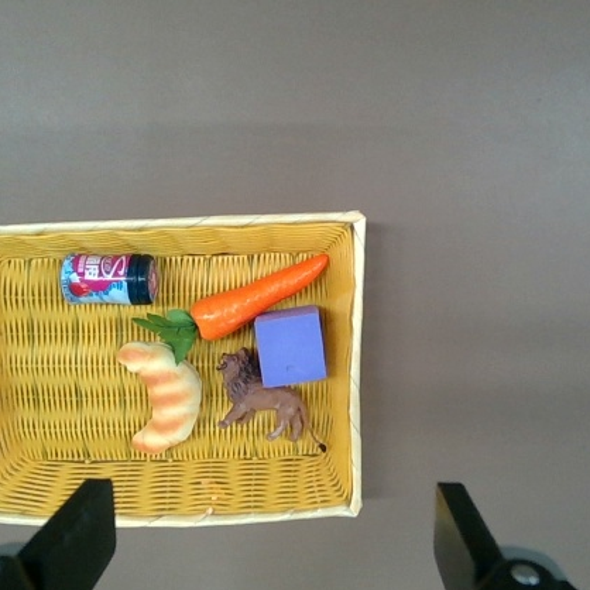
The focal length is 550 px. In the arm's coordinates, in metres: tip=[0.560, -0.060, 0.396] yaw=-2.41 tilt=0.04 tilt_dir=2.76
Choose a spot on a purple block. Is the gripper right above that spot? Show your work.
Purple block: pixel (290, 335)
Spot straight below the gripper: (295, 297)
Gap right in the picture ~ -0.004 m
Gap up in the picture ~ -0.027 m
Picture right, in the arm's axes = (cos(yaw), sin(yaw)) = (cos(-2.41), sin(-2.41)) = (-0.744, -0.668)
Picture up, in the arm's axes = (-sin(yaw), cos(yaw)) = (0.668, -0.744)
Move = gap right * picture right + gap up * picture up = -0.004 * (-0.744, -0.668) + (-0.027) * (0.668, -0.744) = (-0.015, 0.023) m
Target = tip + move = (0.560, -0.060) + (-0.015, 0.023) = (0.545, -0.037) m
Distance to move = sqrt((-0.015)**2 + 0.023**2) = 0.027 m
Lined up (within 0.02 m)? 0.027 >= 0.02, so no
